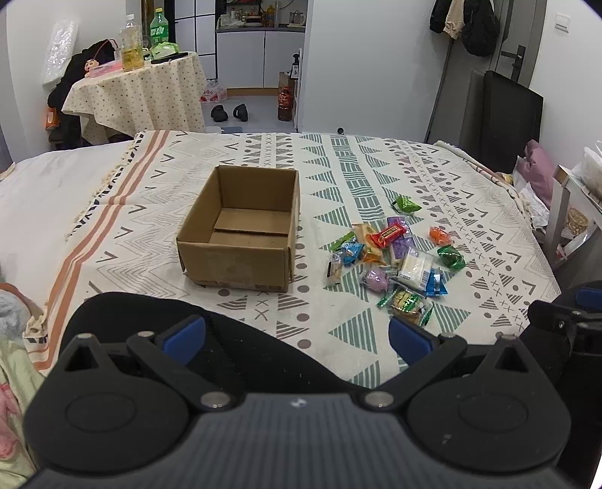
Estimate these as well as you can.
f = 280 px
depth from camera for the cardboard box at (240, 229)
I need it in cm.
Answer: 50.2 cm.
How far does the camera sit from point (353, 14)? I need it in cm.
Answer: 120.0 cm.
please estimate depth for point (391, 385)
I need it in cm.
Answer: 6.5 cm.
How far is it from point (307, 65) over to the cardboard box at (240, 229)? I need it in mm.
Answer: 1491 mm.
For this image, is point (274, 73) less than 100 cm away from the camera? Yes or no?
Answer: No.
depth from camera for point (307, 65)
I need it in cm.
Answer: 147.3 cm.
